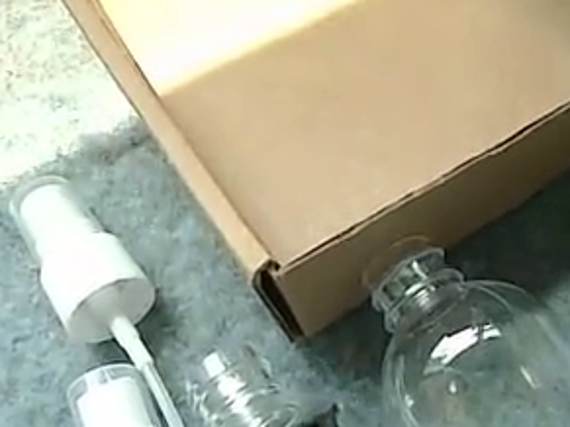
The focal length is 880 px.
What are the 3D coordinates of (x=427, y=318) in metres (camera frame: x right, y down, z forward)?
(0.030, 0.022, 0.185)

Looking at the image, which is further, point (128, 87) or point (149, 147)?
point (149, 147)

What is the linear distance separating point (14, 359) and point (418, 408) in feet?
0.337

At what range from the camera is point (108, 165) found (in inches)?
9.77

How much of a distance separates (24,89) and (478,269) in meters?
0.141

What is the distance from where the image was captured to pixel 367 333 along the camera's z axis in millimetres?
209

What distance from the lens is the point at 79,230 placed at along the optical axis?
221 mm

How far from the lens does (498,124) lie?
0.742 ft

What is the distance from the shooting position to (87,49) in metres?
0.269

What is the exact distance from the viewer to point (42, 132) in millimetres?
258

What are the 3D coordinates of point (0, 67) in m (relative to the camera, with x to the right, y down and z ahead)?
(-0.082, -0.042, 0.272)

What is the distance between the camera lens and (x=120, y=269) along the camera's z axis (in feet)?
0.696

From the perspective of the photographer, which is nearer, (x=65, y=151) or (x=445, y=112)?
(x=445, y=112)

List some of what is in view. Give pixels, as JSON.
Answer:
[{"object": "uncapped clear bottle", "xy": [494, 388]}]

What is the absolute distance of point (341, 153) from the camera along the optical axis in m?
0.232

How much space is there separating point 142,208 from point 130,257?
0.93 inches

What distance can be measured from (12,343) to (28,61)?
0.286ft
